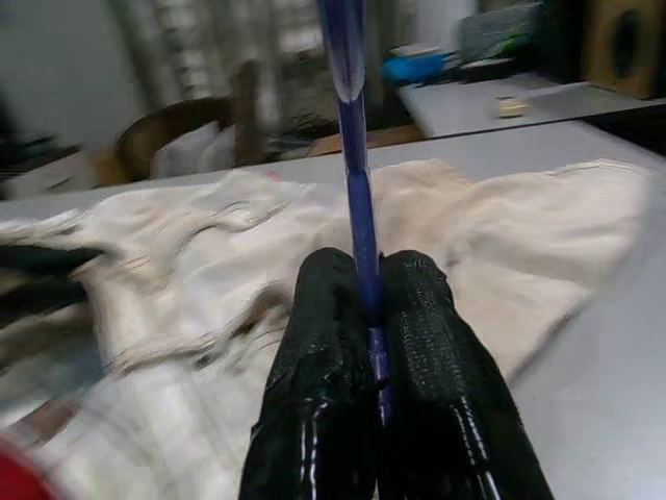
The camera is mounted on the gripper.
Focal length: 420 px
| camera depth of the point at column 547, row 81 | 100.2 cm |
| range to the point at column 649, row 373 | 18.0 cm |
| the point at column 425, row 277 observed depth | 7.8 cm |
